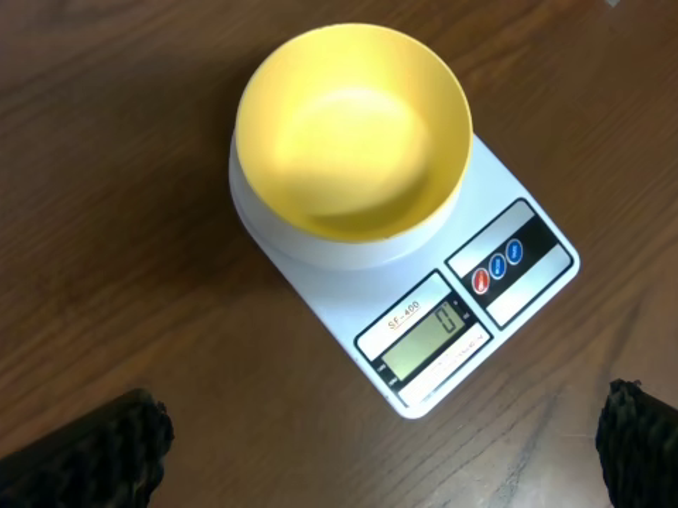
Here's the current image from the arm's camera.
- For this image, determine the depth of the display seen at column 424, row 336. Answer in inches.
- 10.7 inches
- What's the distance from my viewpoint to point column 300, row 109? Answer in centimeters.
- 27.4 centimeters
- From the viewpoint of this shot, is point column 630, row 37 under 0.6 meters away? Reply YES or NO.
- YES
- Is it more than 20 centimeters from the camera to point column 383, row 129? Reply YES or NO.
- YES
